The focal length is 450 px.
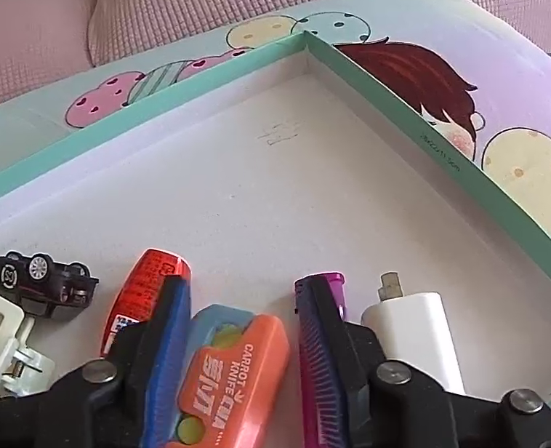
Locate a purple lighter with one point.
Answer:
(314, 431)

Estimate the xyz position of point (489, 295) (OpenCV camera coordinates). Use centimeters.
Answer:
(9.0, 3.2, 17.3)

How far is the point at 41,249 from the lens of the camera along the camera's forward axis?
0.21 metres

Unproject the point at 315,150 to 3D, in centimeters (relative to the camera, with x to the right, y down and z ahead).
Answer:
(2.1, -3.8, 23.1)

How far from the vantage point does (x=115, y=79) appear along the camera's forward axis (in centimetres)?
30.2

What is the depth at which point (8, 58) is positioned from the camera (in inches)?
14.95

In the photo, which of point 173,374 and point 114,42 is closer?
point 173,374

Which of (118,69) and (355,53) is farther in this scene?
(118,69)

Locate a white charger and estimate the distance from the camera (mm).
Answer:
(422, 334), 129 mm

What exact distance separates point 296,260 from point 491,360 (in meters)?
0.09

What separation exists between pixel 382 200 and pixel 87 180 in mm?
161

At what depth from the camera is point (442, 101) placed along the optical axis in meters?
0.24

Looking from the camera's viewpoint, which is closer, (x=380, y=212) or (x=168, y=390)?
(x=168, y=390)

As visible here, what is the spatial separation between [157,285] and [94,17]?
0.42 m

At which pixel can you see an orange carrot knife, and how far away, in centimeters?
(233, 385), 14.6 centimeters

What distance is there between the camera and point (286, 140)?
237 millimetres

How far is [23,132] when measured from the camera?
27.9 centimetres

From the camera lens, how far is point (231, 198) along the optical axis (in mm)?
219

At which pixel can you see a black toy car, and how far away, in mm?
[30,276], 168 mm

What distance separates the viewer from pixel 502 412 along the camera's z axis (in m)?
0.07

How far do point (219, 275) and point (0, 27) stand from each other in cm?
45.5

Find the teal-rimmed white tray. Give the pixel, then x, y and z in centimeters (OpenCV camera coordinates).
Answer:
(451, 160), at (8.0, -2.7, 18.9)

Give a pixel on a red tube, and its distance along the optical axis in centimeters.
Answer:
[139, 298], 17.1 centimeters
